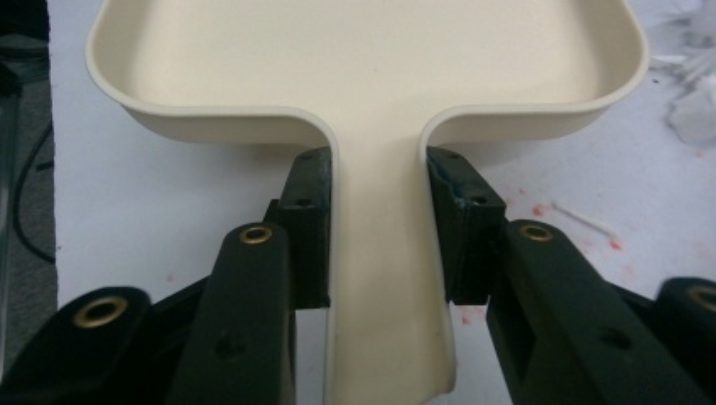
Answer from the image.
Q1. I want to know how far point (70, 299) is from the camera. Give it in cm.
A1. 15.0 centimeters.

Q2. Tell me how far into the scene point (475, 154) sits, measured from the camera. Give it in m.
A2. 0.170 meters.

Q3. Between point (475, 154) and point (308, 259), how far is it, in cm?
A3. 12.1 centimeters.

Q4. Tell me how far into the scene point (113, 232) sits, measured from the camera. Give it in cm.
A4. 16.1 centimeters.

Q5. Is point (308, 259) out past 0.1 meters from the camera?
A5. Nope.

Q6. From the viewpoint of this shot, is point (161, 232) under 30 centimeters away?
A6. Yep.

